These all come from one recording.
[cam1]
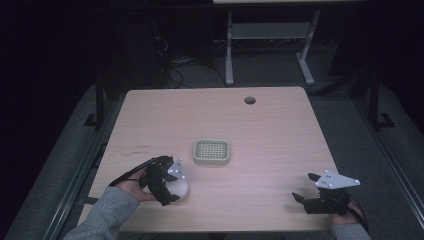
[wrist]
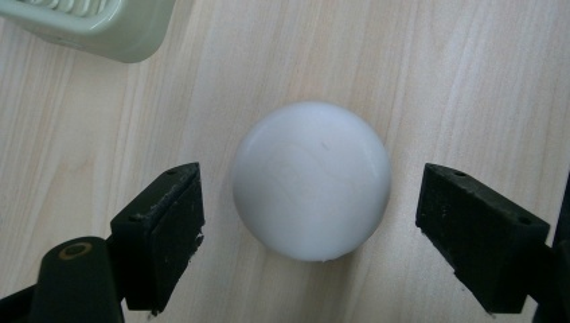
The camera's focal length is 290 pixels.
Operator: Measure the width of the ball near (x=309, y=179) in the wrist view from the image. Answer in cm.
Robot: 6.2
